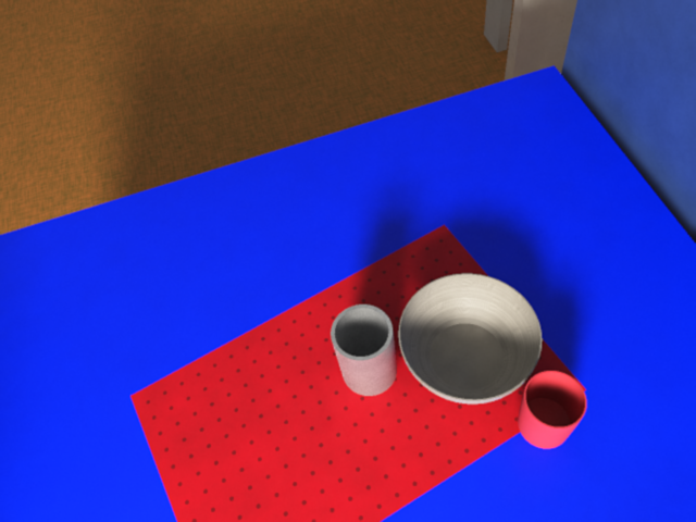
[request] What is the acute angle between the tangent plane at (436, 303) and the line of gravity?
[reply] 31°
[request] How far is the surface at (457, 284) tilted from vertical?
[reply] 16°
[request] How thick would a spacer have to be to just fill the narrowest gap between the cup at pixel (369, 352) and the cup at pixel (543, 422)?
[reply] 0.154 m
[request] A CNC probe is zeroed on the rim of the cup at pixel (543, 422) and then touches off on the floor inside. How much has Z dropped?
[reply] 0.075 m
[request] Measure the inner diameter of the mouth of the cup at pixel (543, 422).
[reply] 0.062 m
